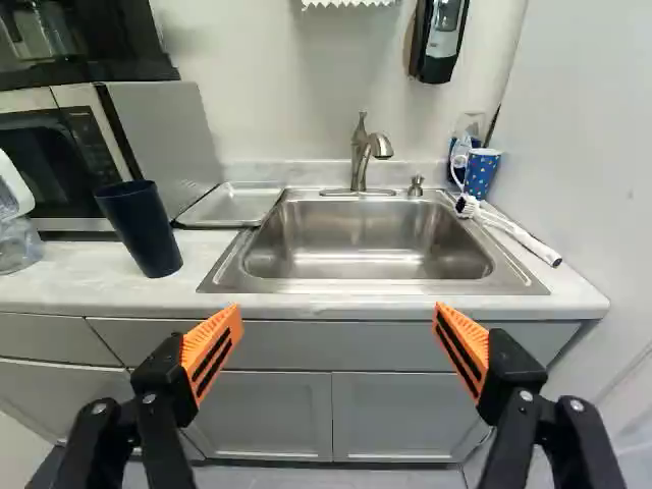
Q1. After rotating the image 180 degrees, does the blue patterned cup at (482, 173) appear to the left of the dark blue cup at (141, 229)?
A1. Yes

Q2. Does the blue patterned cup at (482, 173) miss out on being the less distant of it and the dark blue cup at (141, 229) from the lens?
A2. Yes

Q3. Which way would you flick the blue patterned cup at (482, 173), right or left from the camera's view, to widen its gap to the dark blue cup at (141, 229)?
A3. Right

